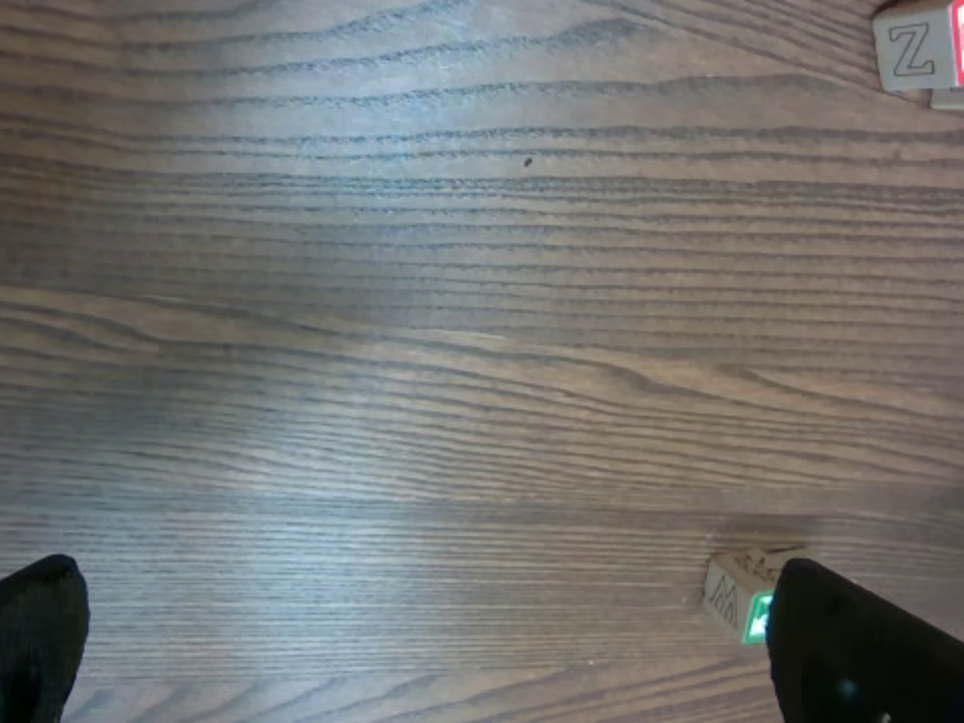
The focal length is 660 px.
Left/right offset of the block located at [944, 39] with respect to the end effector in millimetres? Number only. Count right as positive.

187

Along the tool's pointing axis, how far past the tip is the block located at [944, 39] in millimetres? Number only.

185

What vertical jog, in the gripper's frame, puts the fingertips in line with the block located at [944, 39] in millimetres? Number only. Use signs: + is down.

-75

